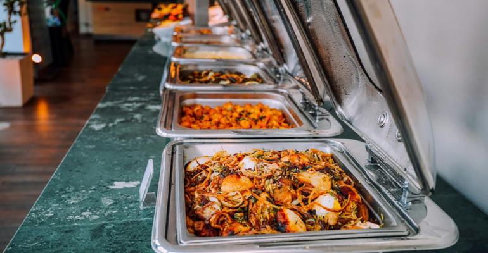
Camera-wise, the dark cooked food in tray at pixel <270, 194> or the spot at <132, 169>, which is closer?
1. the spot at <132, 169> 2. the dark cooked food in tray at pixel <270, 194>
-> 2
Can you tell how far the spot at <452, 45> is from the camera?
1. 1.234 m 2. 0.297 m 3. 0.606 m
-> 1
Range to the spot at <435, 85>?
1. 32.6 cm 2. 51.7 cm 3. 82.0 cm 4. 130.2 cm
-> 4
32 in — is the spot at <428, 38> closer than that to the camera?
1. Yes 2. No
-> 2
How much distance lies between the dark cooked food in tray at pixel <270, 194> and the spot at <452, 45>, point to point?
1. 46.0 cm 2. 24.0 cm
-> 1
